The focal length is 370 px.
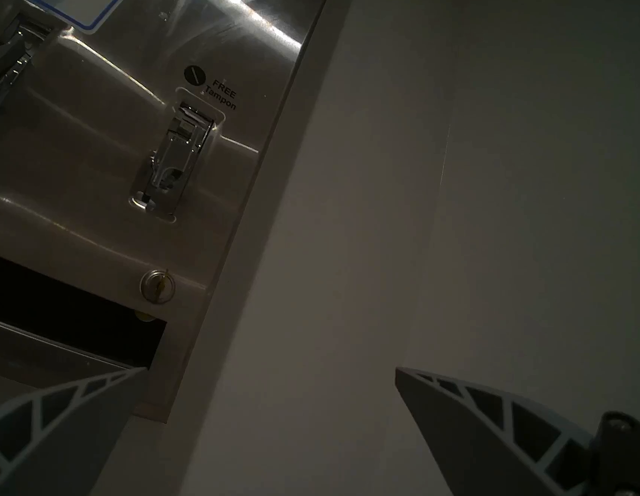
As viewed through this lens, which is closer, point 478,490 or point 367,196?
point 478,490

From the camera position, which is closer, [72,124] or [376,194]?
[72,124]

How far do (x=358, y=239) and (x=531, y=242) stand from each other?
7.54 inches

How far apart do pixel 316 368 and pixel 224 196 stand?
194 mm

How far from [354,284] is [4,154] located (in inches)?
12.77

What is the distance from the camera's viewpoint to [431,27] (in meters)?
0.565

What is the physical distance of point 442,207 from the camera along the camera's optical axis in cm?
49.9

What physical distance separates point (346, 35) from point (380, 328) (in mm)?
352

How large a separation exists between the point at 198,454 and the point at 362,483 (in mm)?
195

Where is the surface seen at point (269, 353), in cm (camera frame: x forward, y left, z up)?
(32.3, 4.4, -9.5)

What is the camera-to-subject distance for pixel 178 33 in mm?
251

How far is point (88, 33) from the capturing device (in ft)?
0.695

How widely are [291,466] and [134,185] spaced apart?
0.930 feet

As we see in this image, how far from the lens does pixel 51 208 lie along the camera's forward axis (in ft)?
0.622

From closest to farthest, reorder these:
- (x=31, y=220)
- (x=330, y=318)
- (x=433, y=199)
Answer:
1. (x=31, y=220)
2. (x=330, y=318)
3. (x=433, y=199)

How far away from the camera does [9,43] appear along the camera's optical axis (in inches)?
6.52

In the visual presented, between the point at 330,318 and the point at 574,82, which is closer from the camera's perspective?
the point at 330,318

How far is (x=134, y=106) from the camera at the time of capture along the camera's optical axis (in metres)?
0.227

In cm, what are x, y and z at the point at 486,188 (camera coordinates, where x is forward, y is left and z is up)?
(47.0, -21.1, 7.6)

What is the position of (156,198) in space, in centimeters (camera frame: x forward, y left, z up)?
(22.9, 10.6, 3.4)

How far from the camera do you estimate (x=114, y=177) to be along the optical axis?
0.214 metres

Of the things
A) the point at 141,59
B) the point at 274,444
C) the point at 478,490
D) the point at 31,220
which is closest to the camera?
the point at 478,490

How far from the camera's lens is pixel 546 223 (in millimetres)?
402
